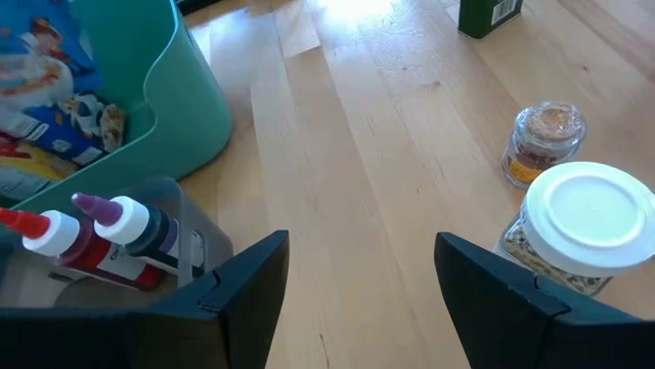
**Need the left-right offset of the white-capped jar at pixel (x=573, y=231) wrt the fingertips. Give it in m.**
Right 0.081 m

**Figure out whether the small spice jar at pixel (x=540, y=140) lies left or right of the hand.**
Right

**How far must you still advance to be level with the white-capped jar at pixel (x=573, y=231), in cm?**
1.4 cm

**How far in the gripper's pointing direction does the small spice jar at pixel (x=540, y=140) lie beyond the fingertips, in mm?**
106 mm

